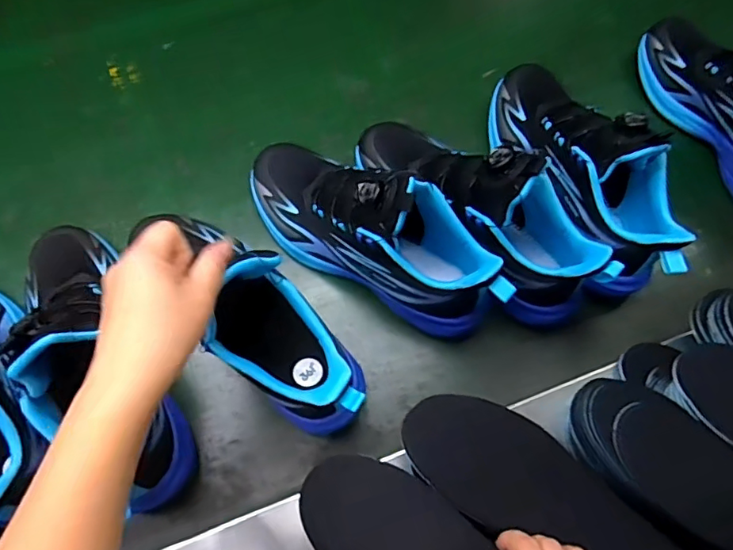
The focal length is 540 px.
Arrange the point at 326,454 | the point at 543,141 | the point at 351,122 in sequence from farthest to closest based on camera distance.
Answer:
the point at 351,122
the point at 543,141
the point at 326,454

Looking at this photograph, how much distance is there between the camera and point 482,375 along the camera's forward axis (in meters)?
0.544

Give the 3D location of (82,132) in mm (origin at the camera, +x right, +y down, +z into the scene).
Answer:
(-324, -162, 614)

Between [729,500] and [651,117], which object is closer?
[729,500]

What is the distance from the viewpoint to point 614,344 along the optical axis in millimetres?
575

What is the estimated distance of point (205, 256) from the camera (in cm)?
33.8

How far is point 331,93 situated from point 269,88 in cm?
7.5

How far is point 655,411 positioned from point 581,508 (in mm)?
97

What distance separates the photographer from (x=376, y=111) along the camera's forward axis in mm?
639

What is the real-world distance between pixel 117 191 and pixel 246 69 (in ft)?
0.686

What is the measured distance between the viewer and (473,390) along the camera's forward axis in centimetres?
53.8

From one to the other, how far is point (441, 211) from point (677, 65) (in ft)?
1.194

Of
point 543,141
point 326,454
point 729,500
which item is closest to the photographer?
point 729,500

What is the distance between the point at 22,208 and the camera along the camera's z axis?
1.883 ft

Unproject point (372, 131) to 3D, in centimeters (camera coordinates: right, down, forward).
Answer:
(0.6, -15.4, 57.7)

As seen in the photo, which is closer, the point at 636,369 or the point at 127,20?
the point at 636,369

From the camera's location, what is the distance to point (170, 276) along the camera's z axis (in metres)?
0.307

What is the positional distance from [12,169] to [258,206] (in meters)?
0.280

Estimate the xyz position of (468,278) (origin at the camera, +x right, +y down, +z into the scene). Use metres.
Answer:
(0.086, 0.003, 0.452)

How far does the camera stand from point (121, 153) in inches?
24.11

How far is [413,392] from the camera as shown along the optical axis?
526 millimetres

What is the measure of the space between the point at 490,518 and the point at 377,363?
178mm
